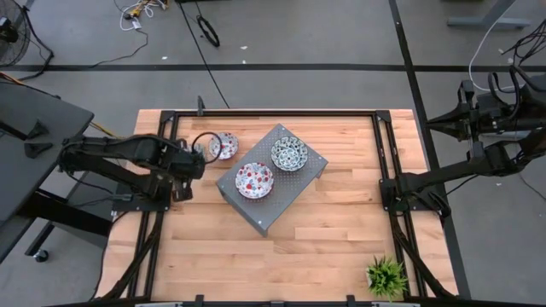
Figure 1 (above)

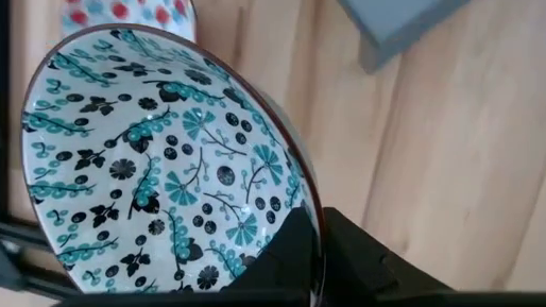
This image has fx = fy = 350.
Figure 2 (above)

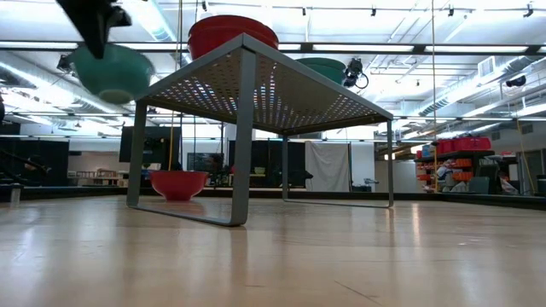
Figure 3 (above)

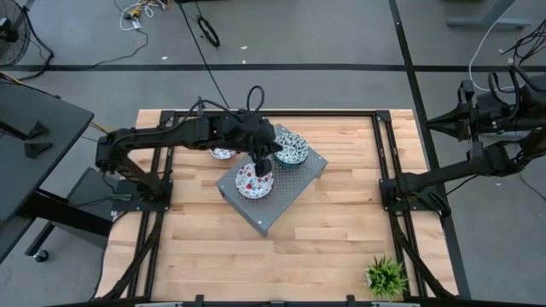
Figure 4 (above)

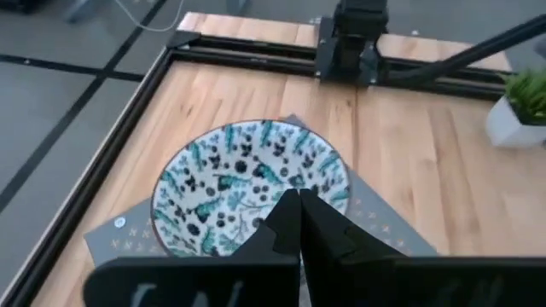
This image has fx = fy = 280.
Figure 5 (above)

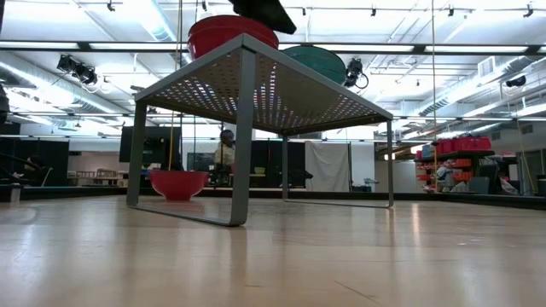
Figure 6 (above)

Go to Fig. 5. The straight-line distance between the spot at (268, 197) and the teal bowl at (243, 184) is 2.1 cm.
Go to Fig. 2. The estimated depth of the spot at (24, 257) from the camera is 37.1 cm.
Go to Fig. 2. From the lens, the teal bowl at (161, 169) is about 16.4 cm away.
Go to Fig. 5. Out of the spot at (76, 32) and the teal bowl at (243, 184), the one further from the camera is the spot at (76, 32).
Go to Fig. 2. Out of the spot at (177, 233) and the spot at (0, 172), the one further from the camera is the spot at (0, 172).
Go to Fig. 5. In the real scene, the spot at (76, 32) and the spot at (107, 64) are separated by 55.1 cm, point to point.
